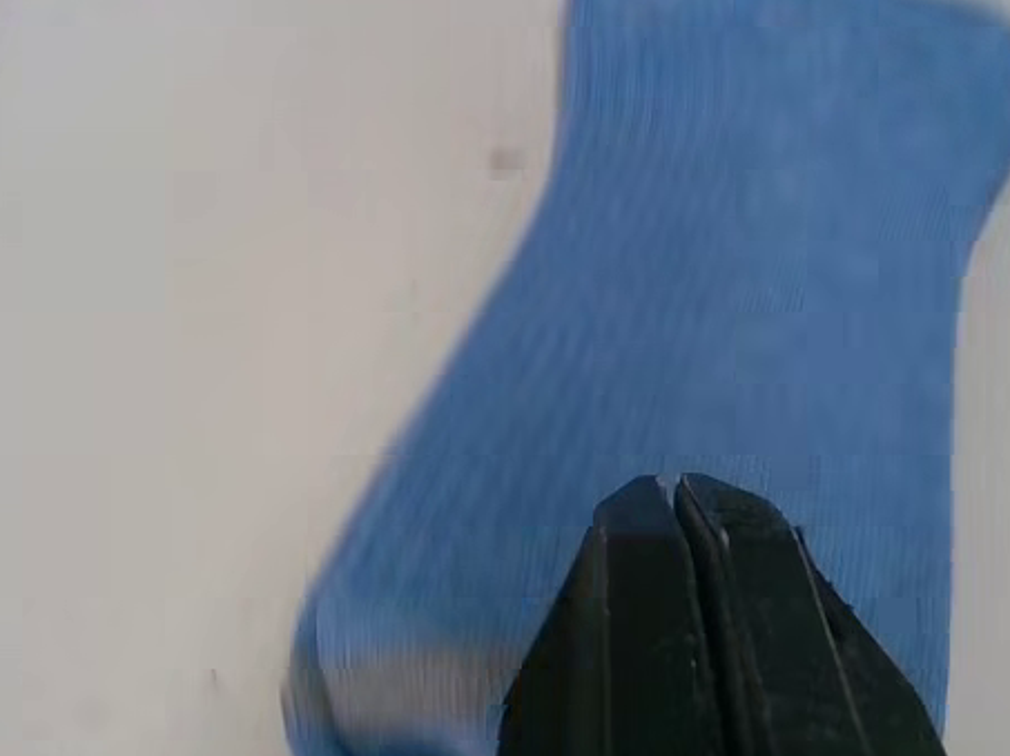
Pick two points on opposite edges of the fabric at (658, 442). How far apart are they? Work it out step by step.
Physical size: about 8.5 cm
Opposite edges: (454, 359), (949, 562)
Size in the image = sqrt((949 - 454)^2 + (562 - 359)^2) = 535 px
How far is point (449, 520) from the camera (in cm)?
12.1
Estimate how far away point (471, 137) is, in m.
0.189
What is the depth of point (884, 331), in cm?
15.6
